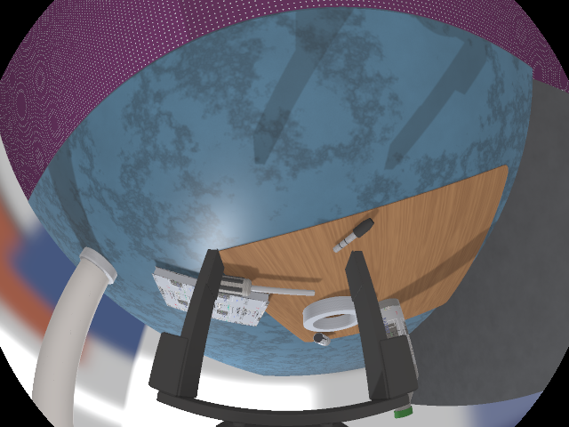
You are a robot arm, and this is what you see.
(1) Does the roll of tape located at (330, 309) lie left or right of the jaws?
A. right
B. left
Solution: A.
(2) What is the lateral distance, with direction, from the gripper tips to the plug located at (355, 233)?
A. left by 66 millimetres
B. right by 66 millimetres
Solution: B.
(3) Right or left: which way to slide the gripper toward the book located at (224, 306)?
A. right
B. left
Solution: B.
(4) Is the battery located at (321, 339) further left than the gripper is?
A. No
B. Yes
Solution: A.
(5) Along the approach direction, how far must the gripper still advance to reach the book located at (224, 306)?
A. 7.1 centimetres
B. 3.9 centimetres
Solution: B.
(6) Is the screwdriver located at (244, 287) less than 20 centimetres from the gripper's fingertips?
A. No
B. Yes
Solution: B.
